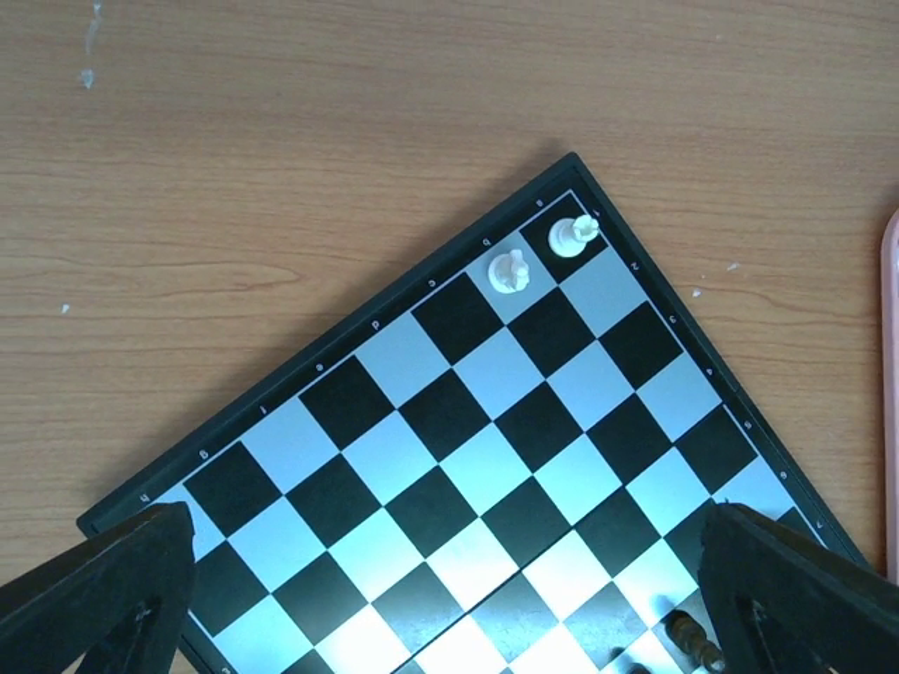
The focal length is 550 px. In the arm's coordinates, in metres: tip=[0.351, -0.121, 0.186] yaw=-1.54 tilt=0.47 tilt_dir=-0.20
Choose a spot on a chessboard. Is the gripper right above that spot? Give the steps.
Chessboard: at (472, 483)
Where the gripper would land: (409, 423)
Gap right in the picture ≈ 0.029 m
Gap up in the picture ≈ -0.028 m
Picture right, in the arm's axes = (cos(yaw), sin(yaw)) = (cos(-1.54), sin(-1.54)) = (0.031, -1.000)
Picture up, in the arm's axes = (-sin(yaw), cos(yaw)) = (1.000, 0.031)
Move = gap right * picture right + gap up * picture up = 0.029 * (0.031, -1.000) + (-0.028) * (1.000, 0.031) = (-0.027, -0.030) m
Goal = tip + move = (0.351, -0.121) + (-0.027, -0.030) = (0.324, -0.151) m
Distance to move = sqrt((-0.027)^2 + (-0.030)^2) = 0.040 m
Lined up (within 0.02 m)? 0.040 >= 0.02, so no
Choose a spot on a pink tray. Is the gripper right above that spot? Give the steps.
Pink tray: at (891, 238)
Where the gripper would land: (409, 423)
Gap right in the picture ≈ 0.250 m
Gap up in the picture ≈ 0.091 m
Picture right, in the arm's axes = (cos(yaw), sin(yaw)) = (cos(-1.54), sin(-1.54)) = (0.031, -1.000)
Picture up, in the arm's axes = (-sin(yaw), cos(yaw)) = (1.000, 0.031)
Move = gap right * picture right + gap up * picture up = 0.250 * (0.031, -1.000) + 0.091 * (1.000, 0.031) = (0.099, -0.247) m
Goal = tip + move = (0.351, -0.121) + (0.099, -0.247) = (0.450, -0.368) m
Distance to move = sqrt(0.099^2 + (-0.247)^2) = 0.266 m
Lined up (within 0.02 m)? 0.266 >= 0.02, so no
